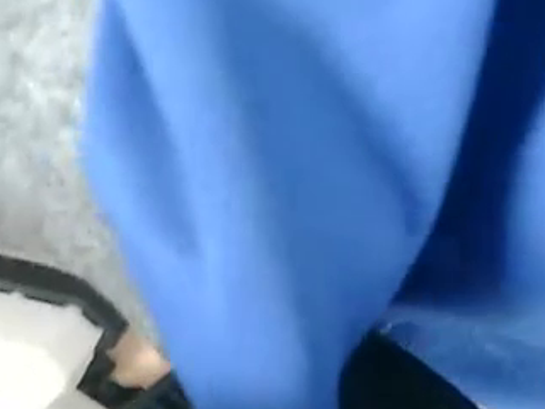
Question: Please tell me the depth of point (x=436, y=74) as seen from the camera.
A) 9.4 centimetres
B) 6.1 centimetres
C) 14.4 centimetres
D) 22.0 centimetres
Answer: A) 9.4 centimetres

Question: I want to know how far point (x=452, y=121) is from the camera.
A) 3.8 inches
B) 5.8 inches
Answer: A) 3.8 inches

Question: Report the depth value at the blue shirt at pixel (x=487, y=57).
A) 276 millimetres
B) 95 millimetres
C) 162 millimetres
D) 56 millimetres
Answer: B) 95 millimetres

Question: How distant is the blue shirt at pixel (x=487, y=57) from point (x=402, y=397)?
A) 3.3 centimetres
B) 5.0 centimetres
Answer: B) 5.0 centimetres

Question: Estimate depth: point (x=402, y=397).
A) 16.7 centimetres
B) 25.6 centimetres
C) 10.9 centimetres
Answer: C) 10.9 centimetres

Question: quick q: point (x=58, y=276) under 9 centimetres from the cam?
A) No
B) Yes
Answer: A) No

